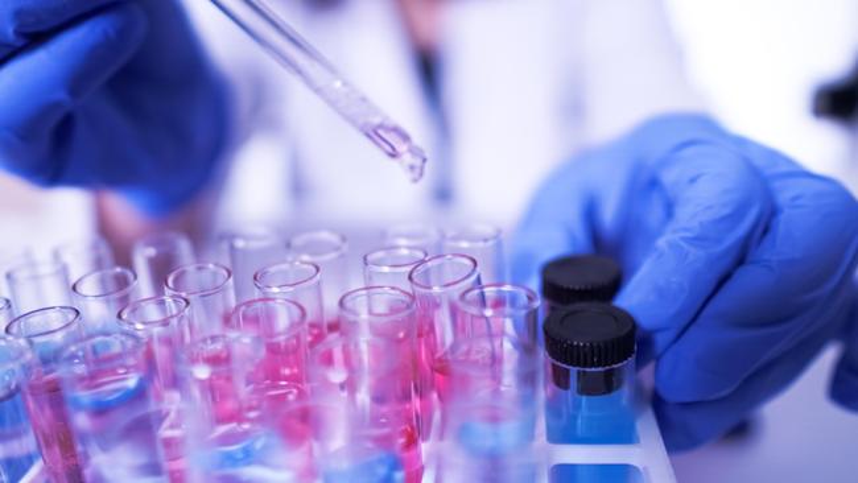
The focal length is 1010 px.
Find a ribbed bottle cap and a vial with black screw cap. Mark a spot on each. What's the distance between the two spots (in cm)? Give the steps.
Ribbed bottle cap: pixel (590, 335), depth ~ 22.2 cm
Vial with black screw cap: pixel (590, 375), depth ~ 22.2 cm
Gap in the image plane ~ 0.9 cm
Depth gap = 22.2 - 22.2 = 0.0 cm
Total distance = sqrt(gap in the image plane**2 + depth gap**2) = sqrt(0.9**2 + 0.0**2) = 0.9 cm
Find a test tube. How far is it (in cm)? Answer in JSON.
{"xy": [437, 314], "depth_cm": 23.6}
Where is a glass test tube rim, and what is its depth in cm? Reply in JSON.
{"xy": [90, 341], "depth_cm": 22.1}
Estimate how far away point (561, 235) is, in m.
0.292
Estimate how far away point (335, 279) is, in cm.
27.3
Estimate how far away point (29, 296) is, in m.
0.265
